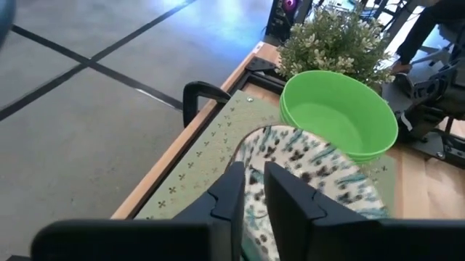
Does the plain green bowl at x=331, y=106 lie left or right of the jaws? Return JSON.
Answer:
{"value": "right"}
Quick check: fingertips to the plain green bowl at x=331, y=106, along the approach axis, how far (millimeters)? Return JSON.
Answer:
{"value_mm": 173}
